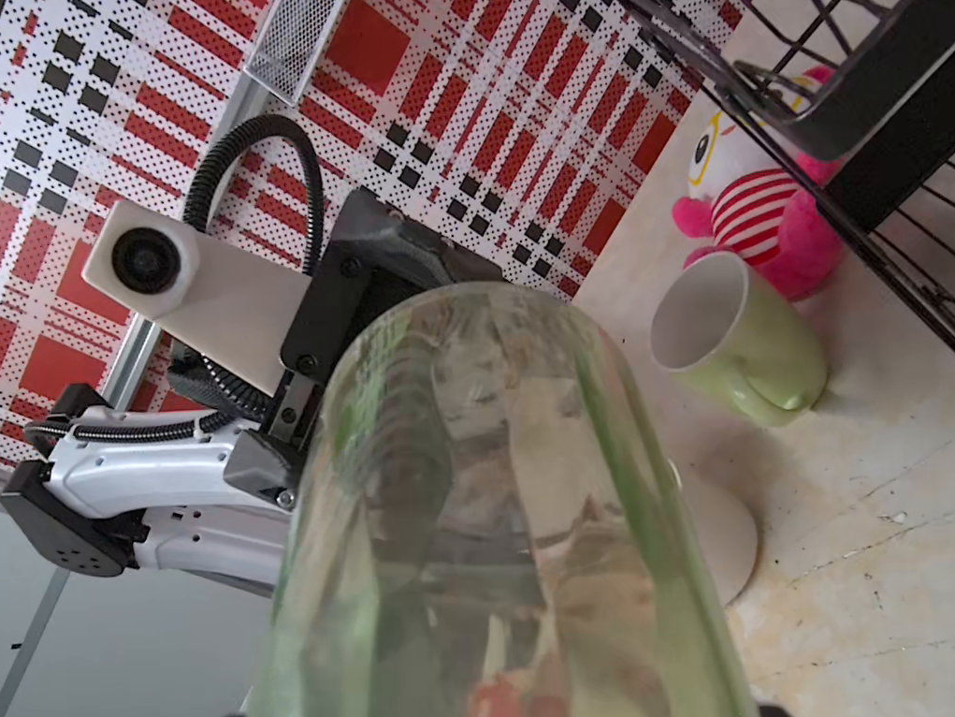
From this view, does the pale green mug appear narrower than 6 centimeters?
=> nope
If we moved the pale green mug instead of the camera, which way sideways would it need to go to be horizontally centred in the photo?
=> left
